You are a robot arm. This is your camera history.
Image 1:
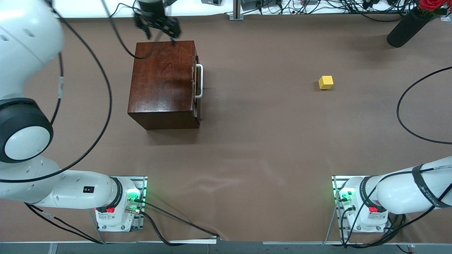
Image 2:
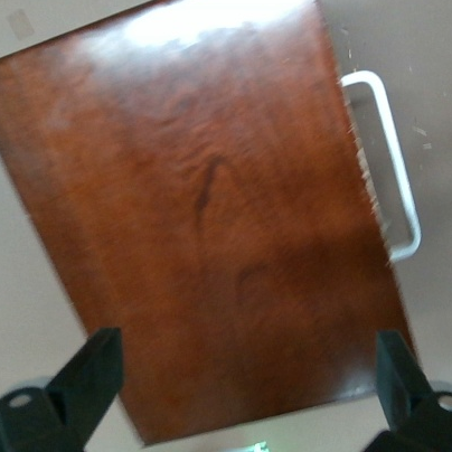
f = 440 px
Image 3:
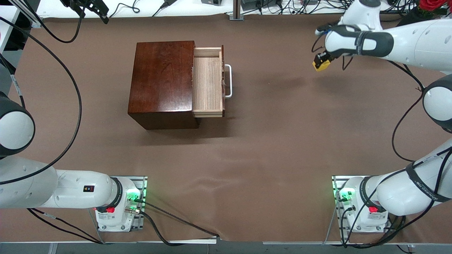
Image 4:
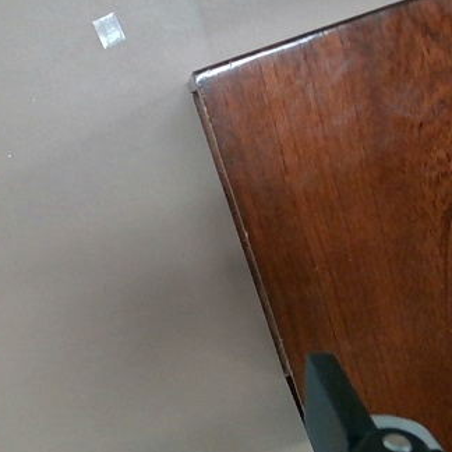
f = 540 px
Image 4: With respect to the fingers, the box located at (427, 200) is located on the right.
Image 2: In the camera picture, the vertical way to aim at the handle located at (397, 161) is up.
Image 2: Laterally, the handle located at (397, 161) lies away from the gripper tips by 7 inches to the right.
